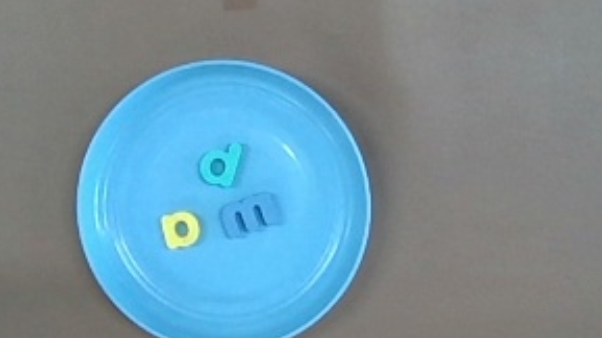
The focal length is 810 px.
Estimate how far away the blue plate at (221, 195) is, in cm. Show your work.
Actual size ≈ 19.8 cm
Opposite edges: (78, 206), (369, 206)
Size in pixels = 369 - 78 = 291 px
Distance = focal length · actual size / size in pixels = 810 · 19.8 / 291 = 55.1 cm
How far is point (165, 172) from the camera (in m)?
0.560
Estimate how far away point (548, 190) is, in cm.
56.2
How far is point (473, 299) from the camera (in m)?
0.572
